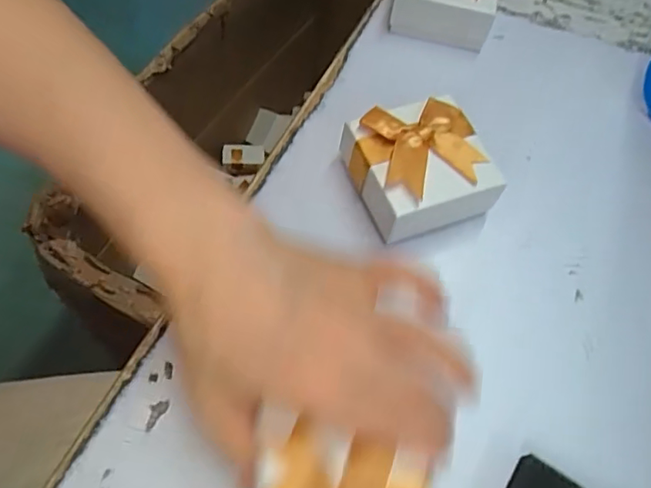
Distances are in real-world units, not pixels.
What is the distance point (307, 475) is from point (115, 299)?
1.217 ft

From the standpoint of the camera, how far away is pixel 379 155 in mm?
318

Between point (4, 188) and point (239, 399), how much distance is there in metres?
1.078

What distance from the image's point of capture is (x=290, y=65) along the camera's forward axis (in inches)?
40.47

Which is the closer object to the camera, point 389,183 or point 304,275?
point 304,275

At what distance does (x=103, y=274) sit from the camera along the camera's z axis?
564 millimetres

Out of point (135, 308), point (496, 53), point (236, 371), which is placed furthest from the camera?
point (135, 308)

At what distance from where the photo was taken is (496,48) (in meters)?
0.422

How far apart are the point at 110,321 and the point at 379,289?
577 millimetres

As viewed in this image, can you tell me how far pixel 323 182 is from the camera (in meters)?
0.354

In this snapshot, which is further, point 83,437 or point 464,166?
point 464,166

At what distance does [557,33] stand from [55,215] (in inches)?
19.85

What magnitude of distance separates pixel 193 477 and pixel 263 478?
0.050 metres

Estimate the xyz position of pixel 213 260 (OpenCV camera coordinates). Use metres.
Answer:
(-0.046, 0.006, 0.235)

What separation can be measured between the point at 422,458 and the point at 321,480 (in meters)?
0.042

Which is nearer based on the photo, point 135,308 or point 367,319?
point 367,319

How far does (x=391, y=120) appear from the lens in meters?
0.321

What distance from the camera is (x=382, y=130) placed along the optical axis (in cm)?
32.0

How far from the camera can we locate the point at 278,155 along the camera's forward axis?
35.8 cm

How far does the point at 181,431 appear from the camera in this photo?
27.8cm

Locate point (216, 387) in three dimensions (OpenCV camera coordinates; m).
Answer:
(-0.044, 0.058, 0.236)

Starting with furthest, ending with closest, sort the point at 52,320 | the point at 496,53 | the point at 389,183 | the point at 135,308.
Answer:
the point at 52,320 > the point at 135,308 > the point at 496,53 > the point at 389,183

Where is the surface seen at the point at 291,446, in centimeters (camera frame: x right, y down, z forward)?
(-1.4, 8.3, 24.1)
